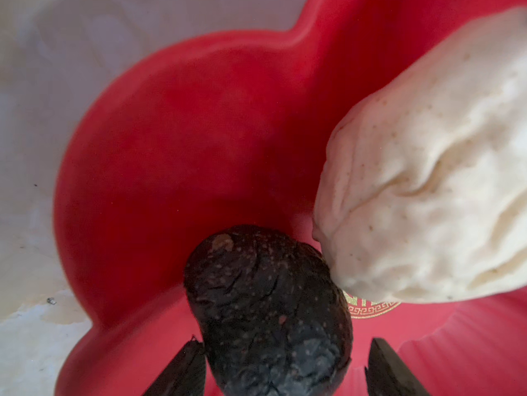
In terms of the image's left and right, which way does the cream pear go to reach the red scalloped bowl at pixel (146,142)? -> Left.
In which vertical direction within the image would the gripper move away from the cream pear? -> Down.
